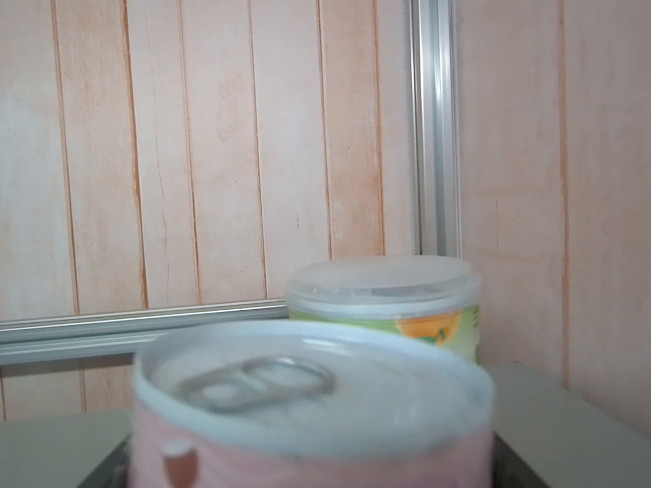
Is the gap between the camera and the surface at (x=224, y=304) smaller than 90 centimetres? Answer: yes
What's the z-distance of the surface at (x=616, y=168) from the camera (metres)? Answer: roughly 0.216 metres
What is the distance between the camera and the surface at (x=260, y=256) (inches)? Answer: roughly 15.1 inches
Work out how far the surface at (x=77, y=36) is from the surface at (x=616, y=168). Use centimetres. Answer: roughly 44.0 centimetres
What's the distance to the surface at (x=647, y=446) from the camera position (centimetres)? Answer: roughly 19.0 centimetres
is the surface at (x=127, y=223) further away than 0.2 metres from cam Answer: yes
